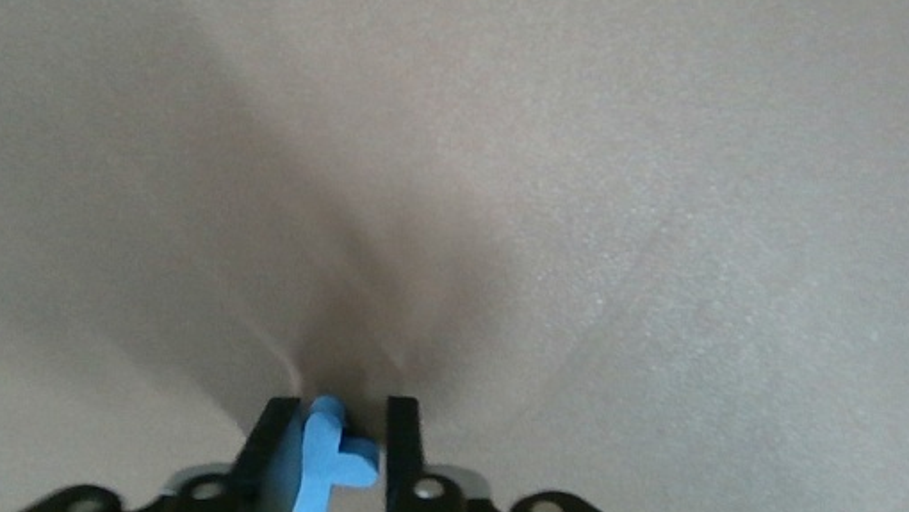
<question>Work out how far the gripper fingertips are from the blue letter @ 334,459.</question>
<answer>1.0 cm</answer>
